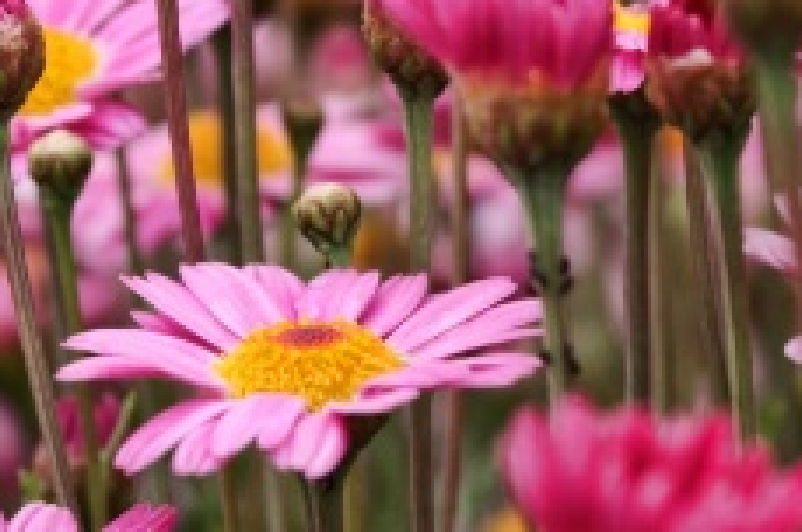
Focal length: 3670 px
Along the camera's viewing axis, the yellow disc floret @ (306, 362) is 324 mm out.
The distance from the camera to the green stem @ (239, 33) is 356 mm.
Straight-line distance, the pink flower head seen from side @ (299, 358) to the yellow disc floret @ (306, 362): 1 mm.
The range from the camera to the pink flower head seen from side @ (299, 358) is 325 mm.
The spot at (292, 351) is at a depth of 326 mm.
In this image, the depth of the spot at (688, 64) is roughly 315 mm.
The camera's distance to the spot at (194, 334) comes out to 332 mm.
